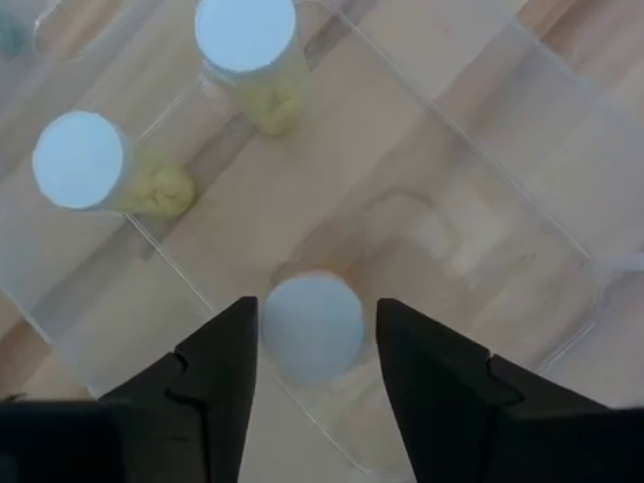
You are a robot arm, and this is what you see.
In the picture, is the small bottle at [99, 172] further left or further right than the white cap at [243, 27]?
left
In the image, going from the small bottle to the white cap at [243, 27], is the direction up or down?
up
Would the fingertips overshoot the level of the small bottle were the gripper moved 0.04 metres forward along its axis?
yes
